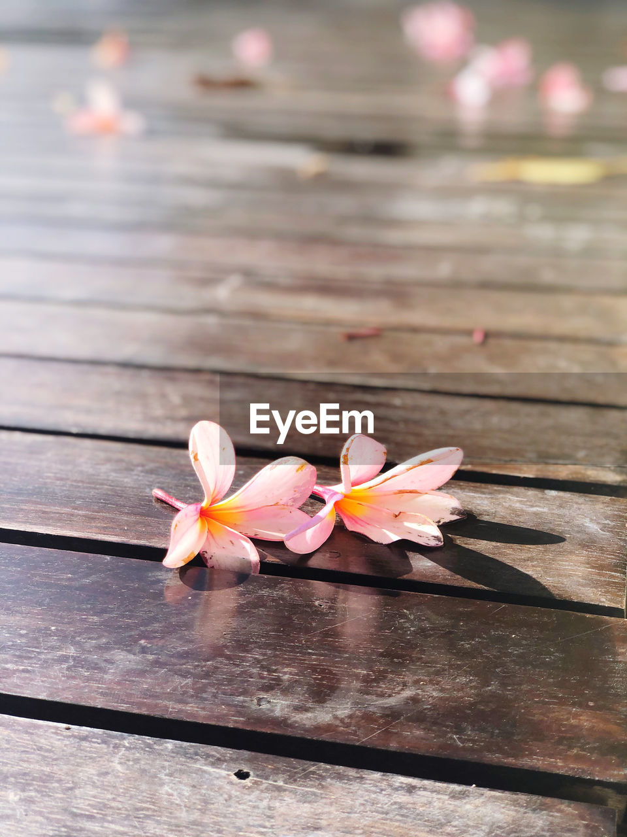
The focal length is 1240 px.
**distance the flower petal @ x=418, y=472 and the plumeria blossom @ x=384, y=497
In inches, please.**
Around 0.6 in

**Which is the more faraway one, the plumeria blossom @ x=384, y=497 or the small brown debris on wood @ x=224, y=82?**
The small brown debris on wood

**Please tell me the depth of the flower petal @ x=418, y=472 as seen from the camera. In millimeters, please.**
Around 463 mm

